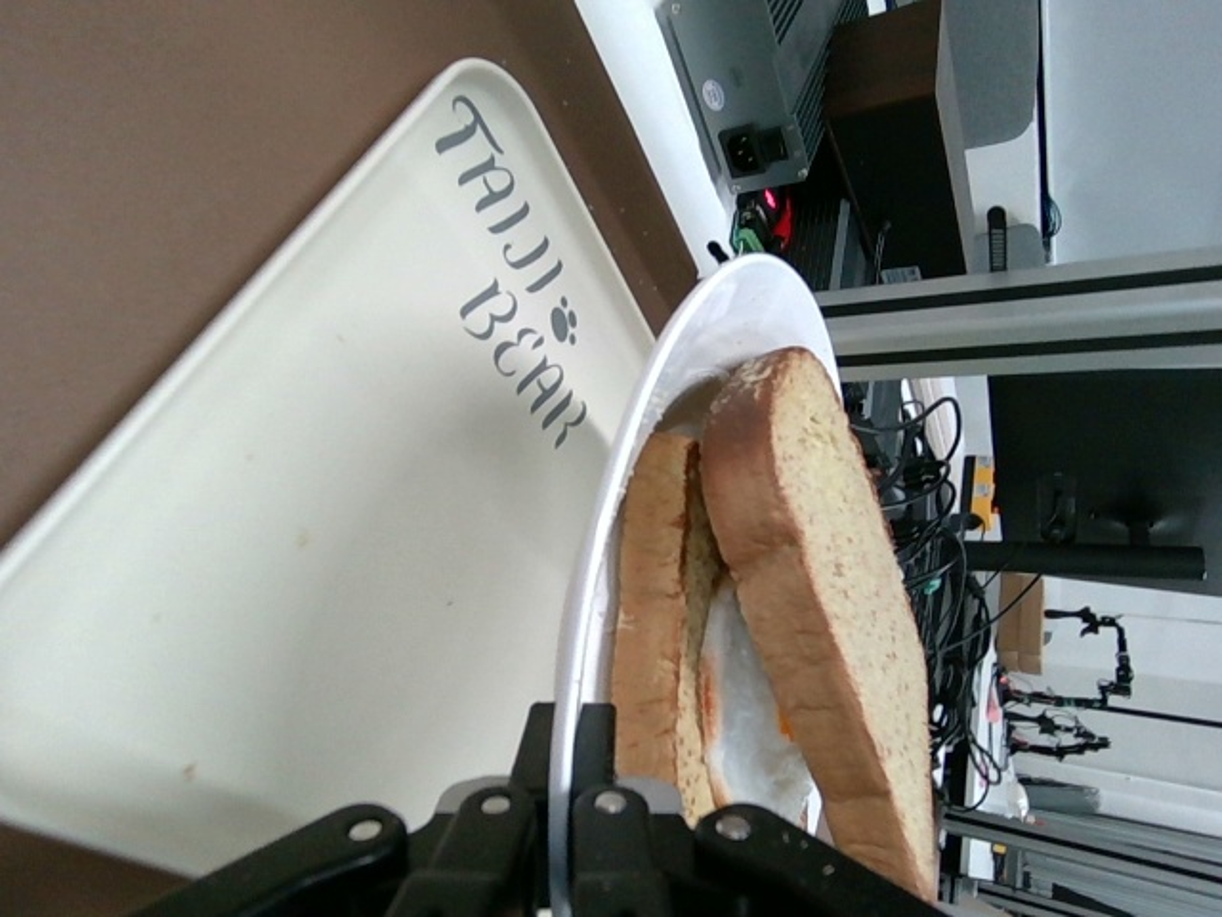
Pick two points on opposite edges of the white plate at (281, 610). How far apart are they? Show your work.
True size ≈ 27.2 cm
Edge pixels: (89, 843), (614, 267)
Size in the image = sqrt((614 - 89)^2 + (843 - 267)^2) = 779 px
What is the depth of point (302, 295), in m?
0.213
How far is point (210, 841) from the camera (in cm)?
18.8
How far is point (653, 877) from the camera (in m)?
0.093
